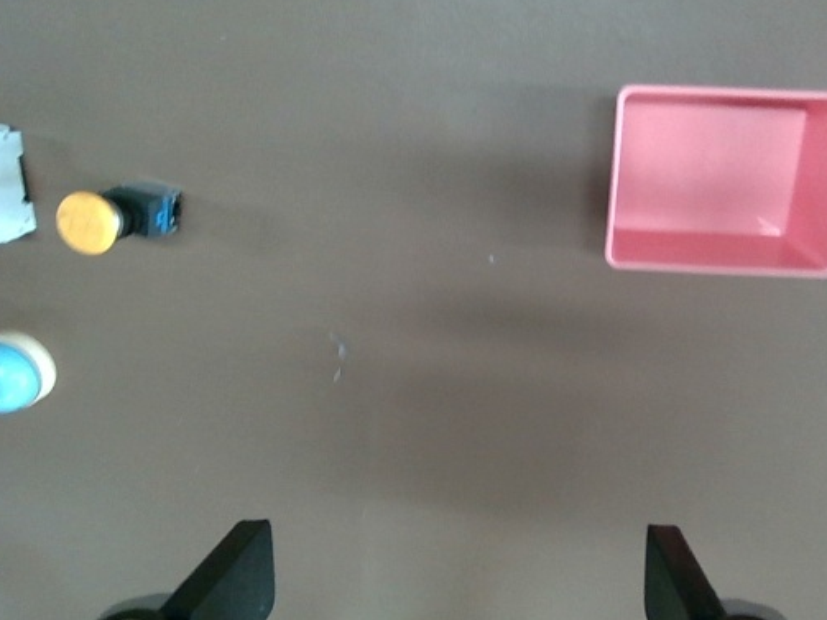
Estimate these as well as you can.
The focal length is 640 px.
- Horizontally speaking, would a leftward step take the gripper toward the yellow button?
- yes
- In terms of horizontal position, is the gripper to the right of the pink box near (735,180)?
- no
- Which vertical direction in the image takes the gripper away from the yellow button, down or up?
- down
